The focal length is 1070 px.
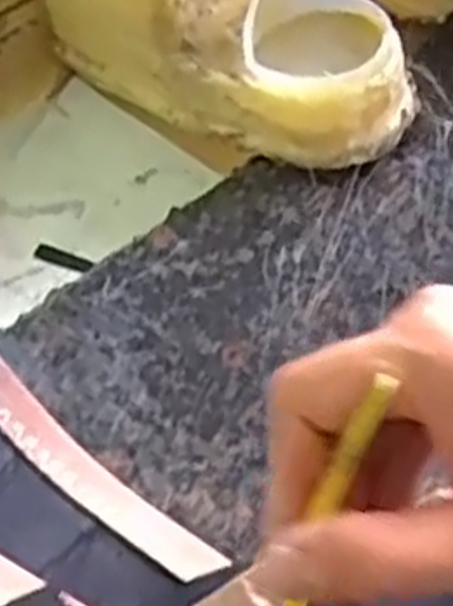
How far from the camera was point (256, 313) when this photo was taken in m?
0.44

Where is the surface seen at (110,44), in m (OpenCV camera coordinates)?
(-0.057, -0.125, 0.514)

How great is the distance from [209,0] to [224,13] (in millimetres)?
13

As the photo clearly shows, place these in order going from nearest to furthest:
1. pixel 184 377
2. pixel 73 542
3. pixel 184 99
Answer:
pixel 73 542
pixel 184 377
pixel 184 99

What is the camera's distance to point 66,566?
379 mm

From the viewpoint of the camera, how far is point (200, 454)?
0.41 meters

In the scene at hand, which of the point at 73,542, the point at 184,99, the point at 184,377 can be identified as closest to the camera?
the point at 73,542

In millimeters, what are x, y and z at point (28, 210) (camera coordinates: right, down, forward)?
(-94, -45, 520)

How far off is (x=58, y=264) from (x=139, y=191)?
0.05 meters

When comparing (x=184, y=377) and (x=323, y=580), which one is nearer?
(x=323, y=580)

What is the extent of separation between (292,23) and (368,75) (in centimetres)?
7.0

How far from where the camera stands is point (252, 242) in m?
0.46

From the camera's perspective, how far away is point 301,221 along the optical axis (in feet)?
1.52

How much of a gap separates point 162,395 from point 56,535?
0.07 m

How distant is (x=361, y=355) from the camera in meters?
0.28

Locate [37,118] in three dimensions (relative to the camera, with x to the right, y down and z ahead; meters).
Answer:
(-0.098, -0.095, 0.555)

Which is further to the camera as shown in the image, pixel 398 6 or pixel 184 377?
pixel 398 6

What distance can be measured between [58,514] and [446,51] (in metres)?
0.29

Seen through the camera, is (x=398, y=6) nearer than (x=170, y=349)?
No

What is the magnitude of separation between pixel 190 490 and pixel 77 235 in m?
0.16

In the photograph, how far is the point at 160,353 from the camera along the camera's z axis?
0.43 m

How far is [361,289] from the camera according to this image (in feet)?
1.44

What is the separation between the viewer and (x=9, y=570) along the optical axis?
37.3 cm
